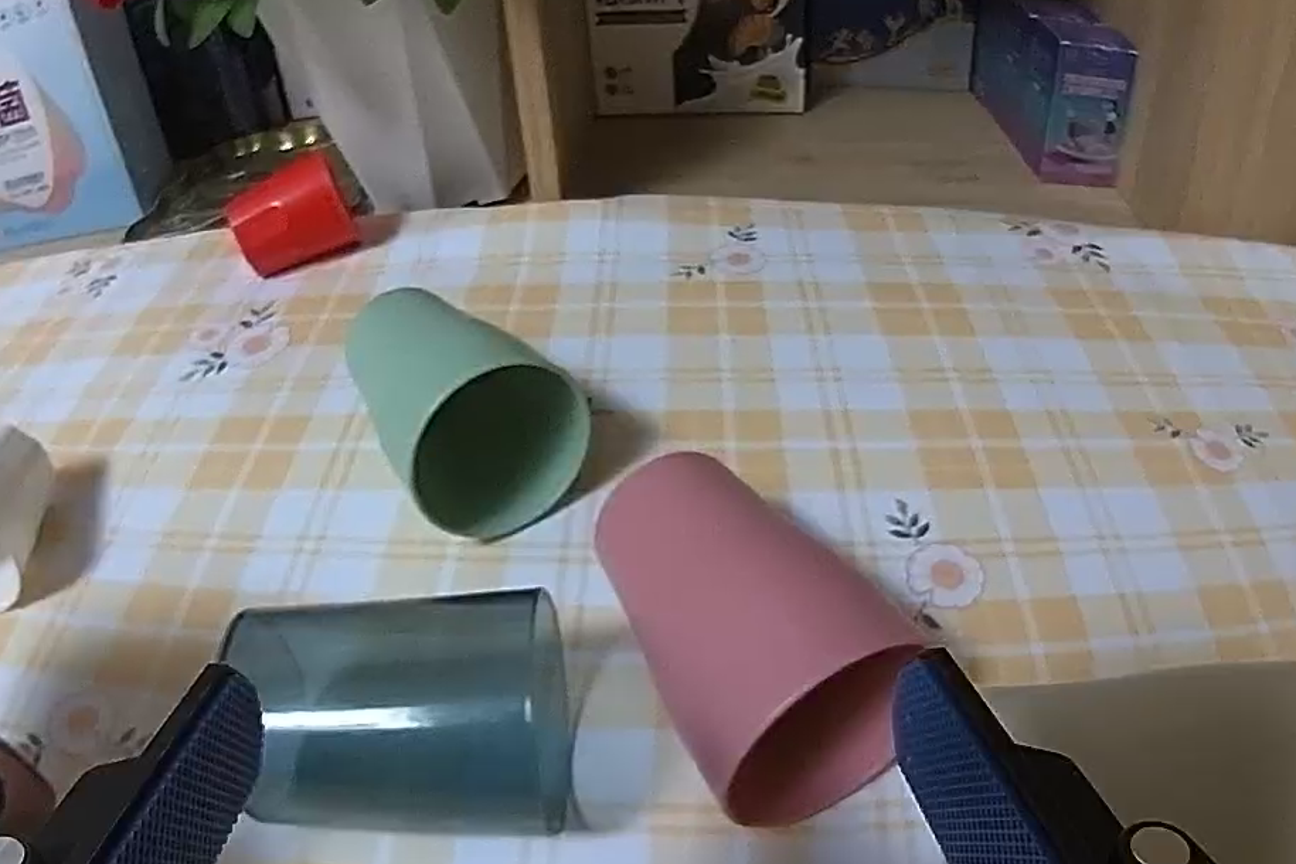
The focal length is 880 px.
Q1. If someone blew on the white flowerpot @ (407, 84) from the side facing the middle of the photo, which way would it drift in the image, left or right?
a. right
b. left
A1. b. left

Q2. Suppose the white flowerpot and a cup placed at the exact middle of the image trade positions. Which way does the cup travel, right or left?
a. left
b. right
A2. a. left

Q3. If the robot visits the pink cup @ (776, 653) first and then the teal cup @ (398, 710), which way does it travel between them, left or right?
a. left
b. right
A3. a. left

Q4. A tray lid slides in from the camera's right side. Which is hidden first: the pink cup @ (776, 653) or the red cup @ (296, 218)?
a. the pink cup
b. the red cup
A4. a. the pink cup

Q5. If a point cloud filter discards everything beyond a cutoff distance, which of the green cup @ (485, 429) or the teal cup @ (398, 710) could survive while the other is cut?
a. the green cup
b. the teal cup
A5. b. the teal cup

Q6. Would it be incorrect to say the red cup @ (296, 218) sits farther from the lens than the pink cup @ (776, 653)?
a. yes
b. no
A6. b. no

